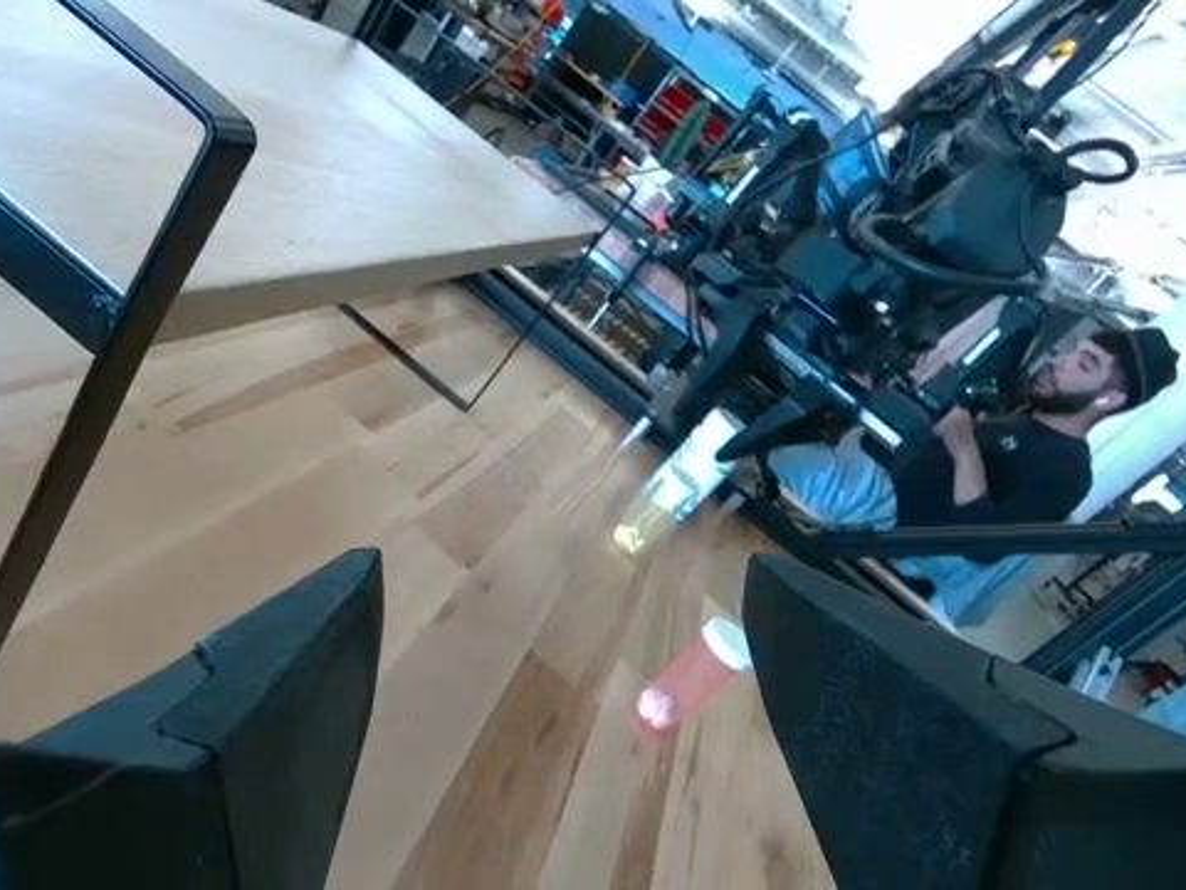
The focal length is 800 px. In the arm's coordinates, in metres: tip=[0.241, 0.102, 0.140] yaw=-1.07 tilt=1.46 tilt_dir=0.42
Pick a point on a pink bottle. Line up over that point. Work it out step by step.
Pink bottle: pixel (712, 658)
Spot straight below the gripper: below the image
Offset right in the image ≈ 0.175 m
Offset up in the image ≈ 0.193 m
Image right, in the arm's axes = (cos(yaw), sin(yaw)) = (cos(-1.07), sin(-1.07)) = (0.480, -0.877)
Image up, in the arm's axes = (-sin(yaw), cos(yaw)) = (0.877, 0.480)
Move = offset right · image right + offset up · image up = 0.175 · (0.480, -0.877) + 0.193 · (0.877, 0.480) = (0.253, -0.061) m
Target = tip + move = (0.241, 0.102) + (0.253, -0.061) = (0.494, 0.041) m
Distance to move = √(0.253² + (-0.061)²) = 0.260 m
Already lined up (within 0.02 m)? 0.260 ≥ 0.02, so no
